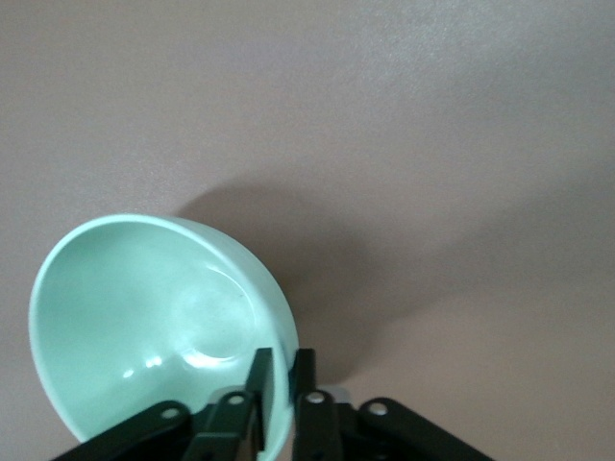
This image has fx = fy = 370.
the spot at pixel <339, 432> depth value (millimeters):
96
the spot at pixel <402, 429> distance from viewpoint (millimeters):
100
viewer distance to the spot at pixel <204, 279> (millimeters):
203
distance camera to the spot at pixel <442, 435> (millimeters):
97
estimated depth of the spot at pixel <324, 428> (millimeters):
97
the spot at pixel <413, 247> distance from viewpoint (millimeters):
204
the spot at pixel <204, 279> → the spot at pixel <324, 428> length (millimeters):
126
